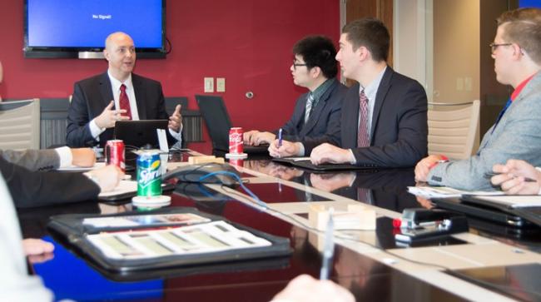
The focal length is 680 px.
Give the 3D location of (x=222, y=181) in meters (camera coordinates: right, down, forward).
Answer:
(-0.15, 0.10, 2.15)

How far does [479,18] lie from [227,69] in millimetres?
2140

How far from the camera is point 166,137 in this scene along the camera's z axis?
385 centimetres

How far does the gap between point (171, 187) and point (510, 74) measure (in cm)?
128

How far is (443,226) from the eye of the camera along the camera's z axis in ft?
4.36

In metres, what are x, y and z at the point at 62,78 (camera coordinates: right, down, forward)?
(-1.67, -0.58, 5.48)

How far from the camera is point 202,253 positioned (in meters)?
1.07

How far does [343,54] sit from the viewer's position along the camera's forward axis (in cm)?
327

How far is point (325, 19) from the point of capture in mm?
6266

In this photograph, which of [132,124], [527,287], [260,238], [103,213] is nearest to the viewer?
[527,287]

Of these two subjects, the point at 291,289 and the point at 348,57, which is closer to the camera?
the point at 291,289

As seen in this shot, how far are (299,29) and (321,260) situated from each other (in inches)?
204

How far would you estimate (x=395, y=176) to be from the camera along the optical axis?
7.78ft

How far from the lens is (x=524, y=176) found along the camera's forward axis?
188cm

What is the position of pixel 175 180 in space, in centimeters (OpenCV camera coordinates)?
(-32, 10, 225)

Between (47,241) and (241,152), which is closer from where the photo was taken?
(47,241)

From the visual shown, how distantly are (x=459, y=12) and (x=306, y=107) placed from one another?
88.5 inches

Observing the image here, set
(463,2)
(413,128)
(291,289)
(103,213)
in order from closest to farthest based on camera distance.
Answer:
(291,289) → (103,213) → (413,128) → (463,2)

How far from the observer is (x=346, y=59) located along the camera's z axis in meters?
3.25

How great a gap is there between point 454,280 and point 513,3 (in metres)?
4.65

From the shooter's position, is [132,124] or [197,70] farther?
[197,70]

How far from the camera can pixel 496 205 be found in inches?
57.5

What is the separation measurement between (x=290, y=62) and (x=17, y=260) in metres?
5.51
